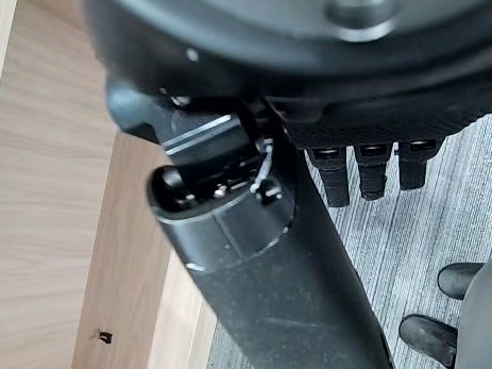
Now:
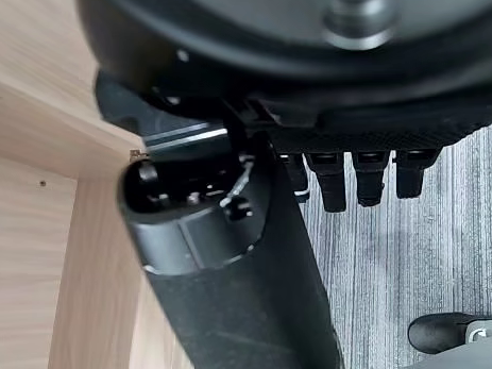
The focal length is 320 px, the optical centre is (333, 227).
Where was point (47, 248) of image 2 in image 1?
[98, 124]
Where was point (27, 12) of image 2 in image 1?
out of view
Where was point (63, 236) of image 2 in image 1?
hidden
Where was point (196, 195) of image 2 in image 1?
on the gripper
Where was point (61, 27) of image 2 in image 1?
out of view
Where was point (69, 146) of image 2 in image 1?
hidden
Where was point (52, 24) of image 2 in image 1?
out of view
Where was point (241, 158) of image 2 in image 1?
on the gripper
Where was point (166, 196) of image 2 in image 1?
on the gripper
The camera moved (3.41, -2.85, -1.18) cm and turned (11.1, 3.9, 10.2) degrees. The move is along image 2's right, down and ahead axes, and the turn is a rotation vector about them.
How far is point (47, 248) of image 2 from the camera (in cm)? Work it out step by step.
Match in image 1: (98, 124)
Lens distortion: small
Without the rotation = (98, 124) rotated by (-11.1, -3.9, -10.2) degrees = (61, 231)
Shift in y = 231 − 248 = -17 px
Pixels from centre = 231 − 227 = 4 px
Depth = (focal length × move down − pixels from centre × move ahead) / shift = (320 × (-2.85) − 4 × (-1.18)) / (-17) = (-912 − (-4.72)) / (-17) = -907.28 / (-17) = 53.4 cm
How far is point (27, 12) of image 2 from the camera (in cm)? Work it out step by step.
Match in image 1: out of view, so can't triangulate
Depth by eye ≈ 22.9 cm
